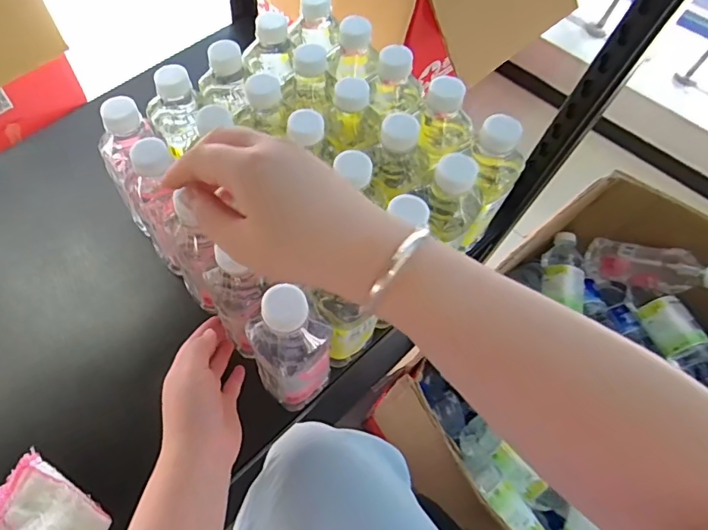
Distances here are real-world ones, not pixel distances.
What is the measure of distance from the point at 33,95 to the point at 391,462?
4.126 feet

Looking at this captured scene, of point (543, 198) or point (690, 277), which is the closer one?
point (690, 277)

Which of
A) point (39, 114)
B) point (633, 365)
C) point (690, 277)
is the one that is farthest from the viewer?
point (39, 114)

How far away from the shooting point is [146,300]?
488mm

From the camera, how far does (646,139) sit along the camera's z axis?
1325 mm

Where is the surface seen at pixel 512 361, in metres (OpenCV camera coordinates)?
(0.074, 0.046, 0.255)

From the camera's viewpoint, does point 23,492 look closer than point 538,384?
No

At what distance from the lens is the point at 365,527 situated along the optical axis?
43.8 cm

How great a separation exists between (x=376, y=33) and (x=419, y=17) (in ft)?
0.375

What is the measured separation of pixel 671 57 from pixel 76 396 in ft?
5.002

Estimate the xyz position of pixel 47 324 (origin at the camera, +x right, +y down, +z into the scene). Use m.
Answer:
(-0.319, 0.062, 0.467)

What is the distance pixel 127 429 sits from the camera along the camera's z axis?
44.5cm

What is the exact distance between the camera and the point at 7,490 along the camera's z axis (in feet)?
1.257

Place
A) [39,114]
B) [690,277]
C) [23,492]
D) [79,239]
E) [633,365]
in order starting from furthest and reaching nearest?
[39,114] > [690,277] > [79,239] > [23,492] > [633,365]

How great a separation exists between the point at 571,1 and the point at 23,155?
1.252 meters

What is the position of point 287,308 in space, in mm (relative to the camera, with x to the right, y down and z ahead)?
(-47, 29, 331)

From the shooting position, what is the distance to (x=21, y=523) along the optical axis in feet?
1.228

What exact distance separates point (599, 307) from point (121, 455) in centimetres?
74.7

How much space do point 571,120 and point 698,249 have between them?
0.468 meters

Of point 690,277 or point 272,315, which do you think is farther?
point 690,277

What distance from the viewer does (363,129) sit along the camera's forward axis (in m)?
0.493

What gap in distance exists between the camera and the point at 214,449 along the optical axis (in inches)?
13.57

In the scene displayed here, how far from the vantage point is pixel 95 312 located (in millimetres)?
477
